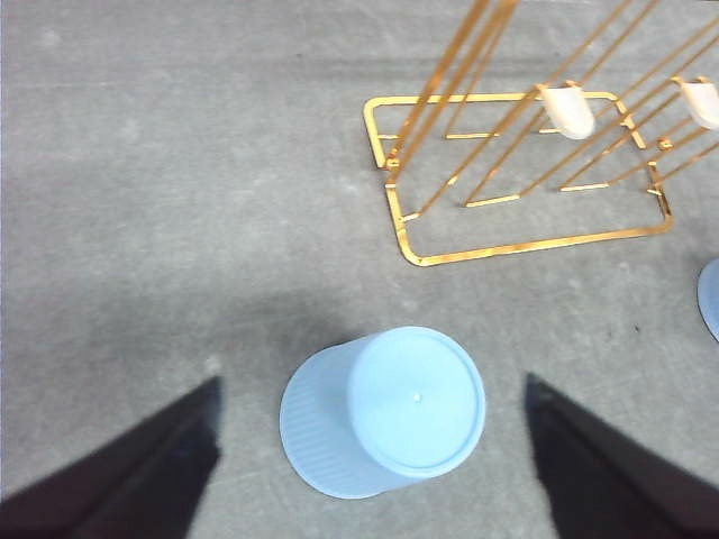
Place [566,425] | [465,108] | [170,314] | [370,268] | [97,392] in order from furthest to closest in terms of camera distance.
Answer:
1. [465,108]
2. [370,268]
3. [170,314]
4. [97,392]
5. [566,425]

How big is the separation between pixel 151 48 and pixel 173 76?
26 mm

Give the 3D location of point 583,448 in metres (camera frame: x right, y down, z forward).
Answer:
(0.038, 0.033, 0.093)

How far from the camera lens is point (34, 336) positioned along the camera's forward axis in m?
0.27

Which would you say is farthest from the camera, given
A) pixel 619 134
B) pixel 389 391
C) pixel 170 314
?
pixel 619 134

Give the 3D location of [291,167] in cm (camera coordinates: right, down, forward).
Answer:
(-5.5, -6.8, 34.2)

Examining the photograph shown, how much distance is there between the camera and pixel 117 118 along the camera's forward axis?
12.66 inches

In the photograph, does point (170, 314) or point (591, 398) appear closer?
point (170, 314)

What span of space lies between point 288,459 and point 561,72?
1.163ft

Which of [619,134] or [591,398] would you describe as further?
[619,134]

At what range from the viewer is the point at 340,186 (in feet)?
1.14

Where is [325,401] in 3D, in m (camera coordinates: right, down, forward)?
(-0.021, 0.056, 0.216)

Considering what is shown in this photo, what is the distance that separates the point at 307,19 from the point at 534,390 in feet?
1.17

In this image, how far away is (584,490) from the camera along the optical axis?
0.306 ft

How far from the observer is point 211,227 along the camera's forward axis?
1.030 ft

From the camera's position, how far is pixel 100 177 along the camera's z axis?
0.31m

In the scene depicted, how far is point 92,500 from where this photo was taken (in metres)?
0.07

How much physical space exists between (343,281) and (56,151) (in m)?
0.19

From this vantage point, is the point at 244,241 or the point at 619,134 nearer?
the point at 244,241

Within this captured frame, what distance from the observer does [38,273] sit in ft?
0.92

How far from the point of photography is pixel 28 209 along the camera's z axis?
28.9cm

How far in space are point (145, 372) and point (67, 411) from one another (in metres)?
0.04

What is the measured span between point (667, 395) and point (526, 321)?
0.371ft
